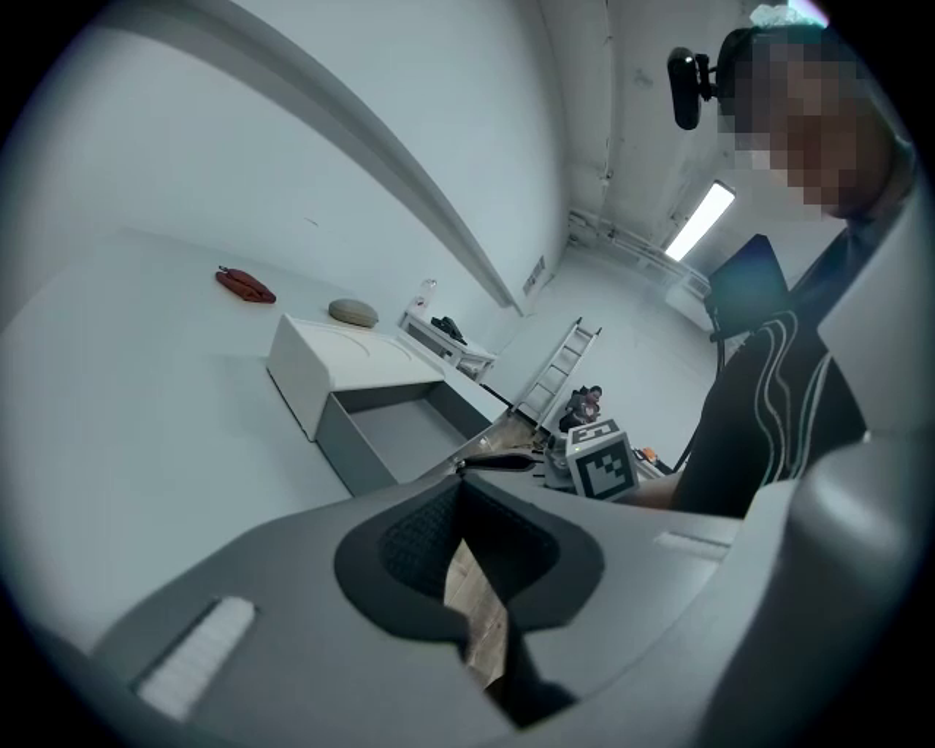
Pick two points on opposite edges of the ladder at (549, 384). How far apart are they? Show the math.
Actual size ≈ 164.2 cm
Endpoints: (527, 416), (588, 332)
Size in pixels = sqrt((588 - 527)^2 + (416 - 332)^2) = 104 px
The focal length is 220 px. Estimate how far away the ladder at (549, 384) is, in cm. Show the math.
Depth = focal length * actual size / size in pixels = 220 * 164.2 / 104 = 347.3 cm
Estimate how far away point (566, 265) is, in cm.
332.6
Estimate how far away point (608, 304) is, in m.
3.071
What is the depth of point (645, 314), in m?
2.859
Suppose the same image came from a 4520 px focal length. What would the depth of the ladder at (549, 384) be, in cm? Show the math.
Depth = focal length * actual size / size in pixels = 4520 * 164.2 / 104 = 7136.4 cm
